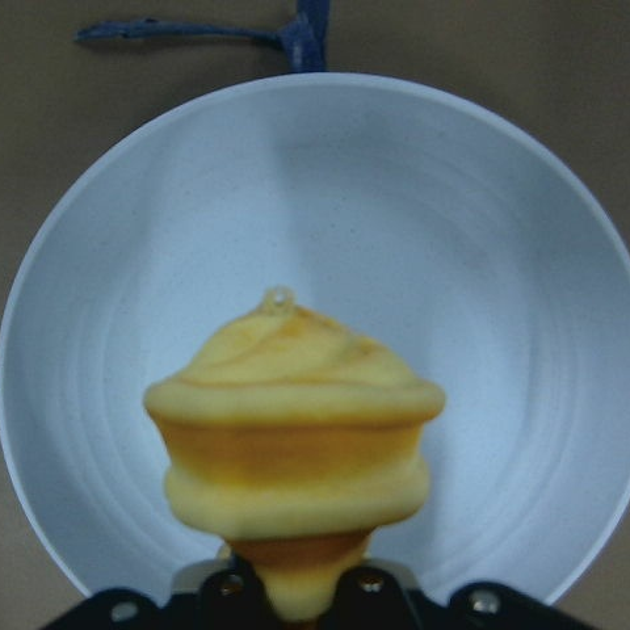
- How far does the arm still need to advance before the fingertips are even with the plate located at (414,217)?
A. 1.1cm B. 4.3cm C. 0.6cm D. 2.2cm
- B
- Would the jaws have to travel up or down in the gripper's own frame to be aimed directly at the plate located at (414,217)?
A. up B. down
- A
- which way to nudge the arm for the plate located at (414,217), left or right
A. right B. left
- A
